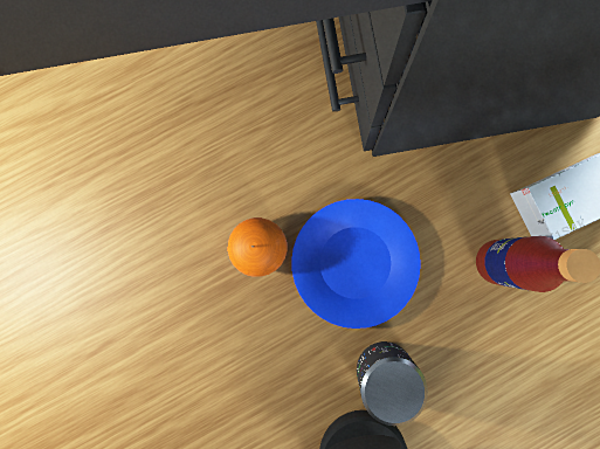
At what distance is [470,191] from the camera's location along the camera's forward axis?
0.677 m

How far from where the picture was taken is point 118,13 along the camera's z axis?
245mm

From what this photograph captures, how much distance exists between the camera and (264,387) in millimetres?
679

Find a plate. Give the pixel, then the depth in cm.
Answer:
[356, 263], 67.7 cm

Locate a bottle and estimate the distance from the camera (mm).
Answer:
(535,263), 501 mm

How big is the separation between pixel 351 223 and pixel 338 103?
16.2 centimetres

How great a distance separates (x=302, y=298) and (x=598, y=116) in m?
0.469

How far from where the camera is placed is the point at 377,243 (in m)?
0.677

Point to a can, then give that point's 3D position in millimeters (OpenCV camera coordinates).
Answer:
[391, 384], at (102, 175, 562)

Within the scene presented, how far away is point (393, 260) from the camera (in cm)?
67.3

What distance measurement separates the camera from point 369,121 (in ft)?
1.834

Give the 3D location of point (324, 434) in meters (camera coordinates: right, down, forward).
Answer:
(0.033, 0.269, 0.662)

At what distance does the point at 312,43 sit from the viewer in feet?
2.306

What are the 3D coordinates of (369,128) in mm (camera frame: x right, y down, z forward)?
(80, -111, 571)

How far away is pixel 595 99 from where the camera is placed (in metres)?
0.559
